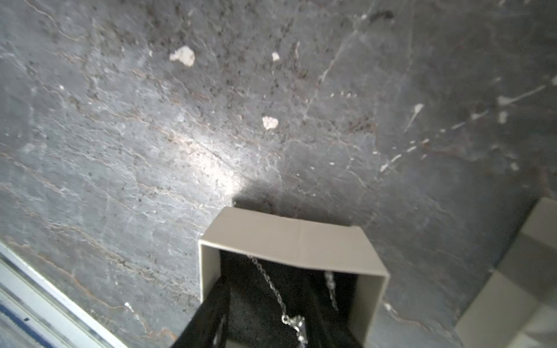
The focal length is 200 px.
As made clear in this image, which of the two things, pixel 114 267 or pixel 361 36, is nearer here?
pixel 361 36

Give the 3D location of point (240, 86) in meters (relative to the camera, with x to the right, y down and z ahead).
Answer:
(-0.013, -0.039, 0.094)

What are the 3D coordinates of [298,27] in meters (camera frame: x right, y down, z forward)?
(0.013, -0.059, 0.084)

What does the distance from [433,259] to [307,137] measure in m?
0.085

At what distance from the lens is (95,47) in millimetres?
101

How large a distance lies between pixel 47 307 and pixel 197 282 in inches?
5.59

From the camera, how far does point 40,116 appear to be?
0.117 m

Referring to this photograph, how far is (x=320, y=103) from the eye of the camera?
0.294ft

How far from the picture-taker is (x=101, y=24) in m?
0.098

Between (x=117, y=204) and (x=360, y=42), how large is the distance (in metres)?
0.156

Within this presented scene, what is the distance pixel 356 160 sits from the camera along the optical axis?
0.093 metres

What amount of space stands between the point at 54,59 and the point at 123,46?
0.044m

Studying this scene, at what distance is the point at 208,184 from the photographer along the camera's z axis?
4.28 inches

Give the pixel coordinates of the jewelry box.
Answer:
(289, 235)

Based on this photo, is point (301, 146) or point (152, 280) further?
point (152, 280)

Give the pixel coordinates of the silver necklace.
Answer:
[271,285]

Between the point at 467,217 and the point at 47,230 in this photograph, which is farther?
the point at 47,230

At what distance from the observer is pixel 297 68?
0.088 meters

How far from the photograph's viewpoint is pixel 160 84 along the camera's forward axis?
10.0cm
